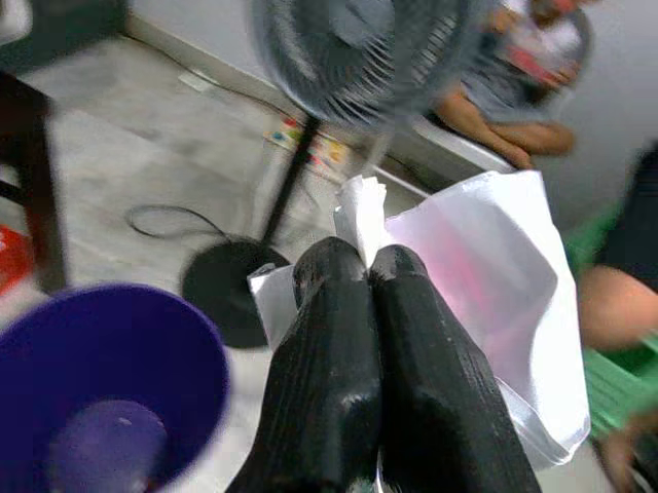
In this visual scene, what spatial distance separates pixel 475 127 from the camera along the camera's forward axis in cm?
101.1

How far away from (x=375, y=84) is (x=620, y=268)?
1.507ft

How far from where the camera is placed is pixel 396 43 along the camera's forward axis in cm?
45.7

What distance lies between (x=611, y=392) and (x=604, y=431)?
0.121 metres

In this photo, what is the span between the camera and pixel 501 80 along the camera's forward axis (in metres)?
1.050

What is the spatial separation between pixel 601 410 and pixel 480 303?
99.8 cm

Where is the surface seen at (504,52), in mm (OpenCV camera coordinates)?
(434, -471, 1021)

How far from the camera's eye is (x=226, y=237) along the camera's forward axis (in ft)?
3.440

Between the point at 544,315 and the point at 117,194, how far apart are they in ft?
3.516

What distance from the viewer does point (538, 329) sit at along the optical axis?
3.97 inches

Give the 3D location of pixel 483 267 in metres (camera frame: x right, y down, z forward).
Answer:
(0.043, 0.006, 0.114)

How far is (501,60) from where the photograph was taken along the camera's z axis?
40.52 inches

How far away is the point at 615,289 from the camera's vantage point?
0.604 metres

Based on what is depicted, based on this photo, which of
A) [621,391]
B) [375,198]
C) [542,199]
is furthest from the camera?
[621,391]

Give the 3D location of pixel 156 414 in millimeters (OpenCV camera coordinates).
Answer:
(-302, 302, 738)

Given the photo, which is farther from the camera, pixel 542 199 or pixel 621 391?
pixel 621 391

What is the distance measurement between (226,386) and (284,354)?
503 millimetres

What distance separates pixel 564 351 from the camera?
0.330 ft

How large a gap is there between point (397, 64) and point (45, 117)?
0.455 metres

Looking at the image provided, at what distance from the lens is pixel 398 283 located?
0.074 meters

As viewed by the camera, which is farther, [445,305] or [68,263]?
[68,263]

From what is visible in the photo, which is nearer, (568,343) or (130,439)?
(568,343)

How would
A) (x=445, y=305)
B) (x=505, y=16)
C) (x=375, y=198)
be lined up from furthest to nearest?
(x=505, y=16) > (x=375, y=198) > (x=445, y=305)
